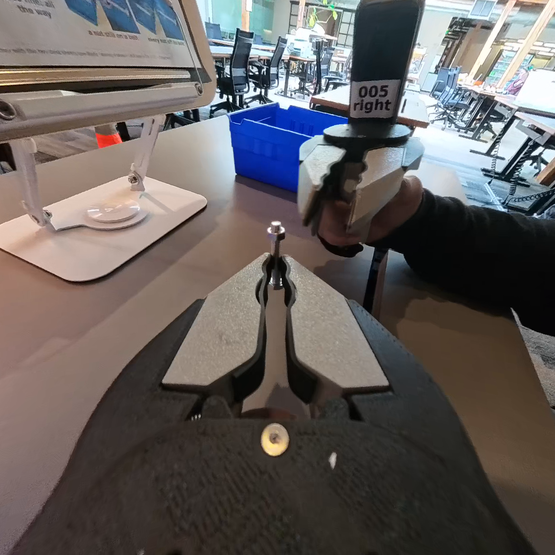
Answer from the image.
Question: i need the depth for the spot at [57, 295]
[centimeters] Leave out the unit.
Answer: 22.9

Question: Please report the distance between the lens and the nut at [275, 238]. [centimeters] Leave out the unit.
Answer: 12.8

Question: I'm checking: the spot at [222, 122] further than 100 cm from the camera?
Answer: No

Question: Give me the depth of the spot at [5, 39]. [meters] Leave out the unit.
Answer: 0.153

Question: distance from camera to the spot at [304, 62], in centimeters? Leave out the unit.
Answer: 491.7

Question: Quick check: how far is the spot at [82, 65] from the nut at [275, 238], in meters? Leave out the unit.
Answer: 0.225

